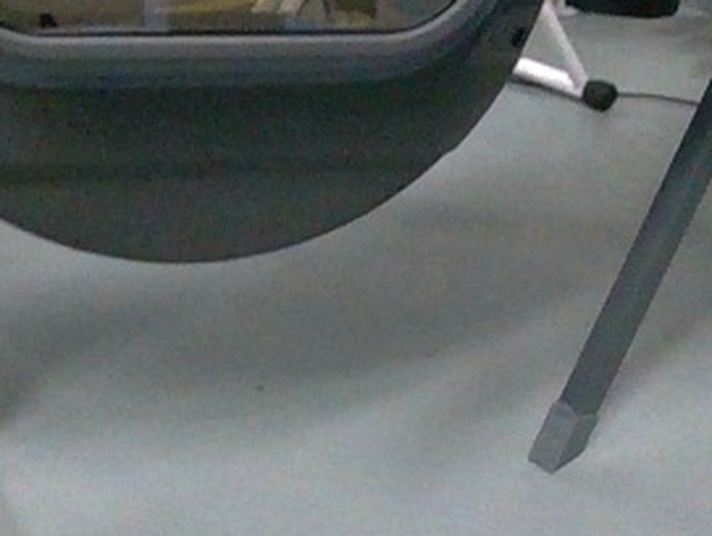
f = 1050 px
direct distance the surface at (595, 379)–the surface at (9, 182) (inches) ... 22
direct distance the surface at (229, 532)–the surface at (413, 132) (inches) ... 14
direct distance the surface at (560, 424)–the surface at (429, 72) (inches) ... 16
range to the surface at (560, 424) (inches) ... 39
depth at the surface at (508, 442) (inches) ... 39
